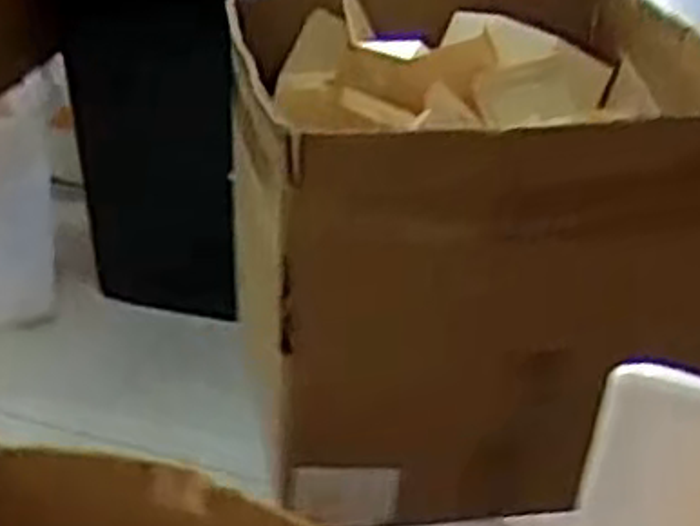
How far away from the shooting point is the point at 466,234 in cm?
99.1

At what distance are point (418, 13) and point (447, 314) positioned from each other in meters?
0.43

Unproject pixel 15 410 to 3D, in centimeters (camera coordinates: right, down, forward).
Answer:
(-51.0, 22.5, 174.3)

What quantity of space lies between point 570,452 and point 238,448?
0.66m

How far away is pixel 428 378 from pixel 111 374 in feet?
2.95

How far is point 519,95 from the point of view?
1.24 metres

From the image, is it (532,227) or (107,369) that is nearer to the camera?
(532,227)

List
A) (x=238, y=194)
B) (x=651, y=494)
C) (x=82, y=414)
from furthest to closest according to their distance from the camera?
(x=82, y=414), (x=238, y=194), (x=651, y=494)

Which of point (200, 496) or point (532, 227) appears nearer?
point (200, 496)

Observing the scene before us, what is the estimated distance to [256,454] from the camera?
1.68 meters

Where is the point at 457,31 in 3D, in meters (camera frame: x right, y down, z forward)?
(0.113, -0.244, 1.267)

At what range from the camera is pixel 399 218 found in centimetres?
95.1

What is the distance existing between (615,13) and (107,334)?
3.301 feet

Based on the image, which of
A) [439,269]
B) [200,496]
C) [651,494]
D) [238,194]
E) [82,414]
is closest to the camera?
[651,494]

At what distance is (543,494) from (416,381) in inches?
7.70

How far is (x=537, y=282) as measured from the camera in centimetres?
105.2

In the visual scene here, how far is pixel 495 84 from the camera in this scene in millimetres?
1227

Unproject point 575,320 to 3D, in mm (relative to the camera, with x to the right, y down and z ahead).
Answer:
(205, 53, 1088)

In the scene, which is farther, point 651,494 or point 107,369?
point 107,369

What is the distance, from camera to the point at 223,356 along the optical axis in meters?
1.93

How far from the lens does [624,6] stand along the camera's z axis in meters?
1.32

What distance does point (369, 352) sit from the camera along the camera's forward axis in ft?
3.41

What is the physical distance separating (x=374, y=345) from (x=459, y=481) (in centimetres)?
19.0
